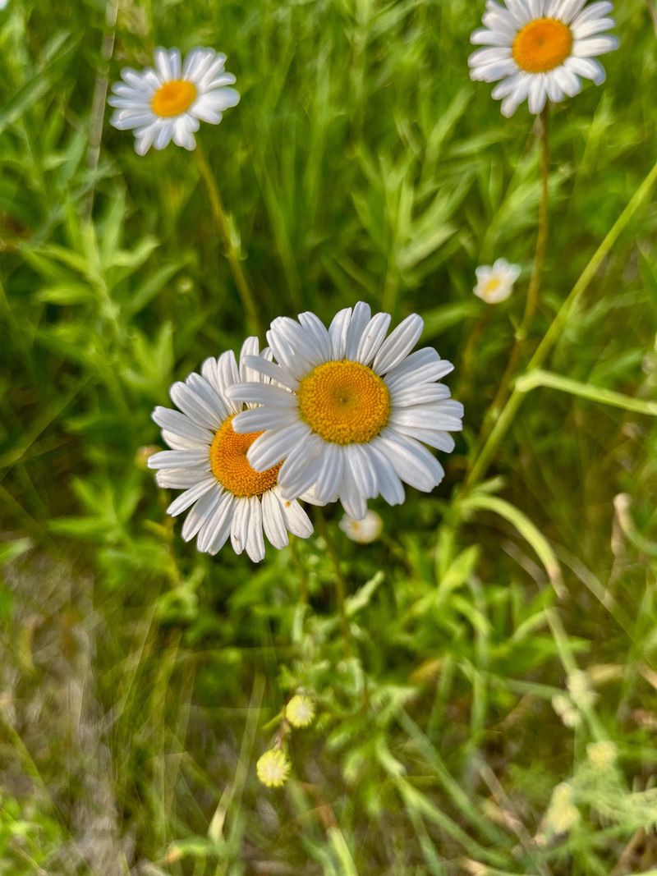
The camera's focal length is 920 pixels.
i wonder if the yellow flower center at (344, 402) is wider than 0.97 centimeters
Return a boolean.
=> true
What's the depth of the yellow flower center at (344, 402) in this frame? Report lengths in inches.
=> approx. 7.7 inches
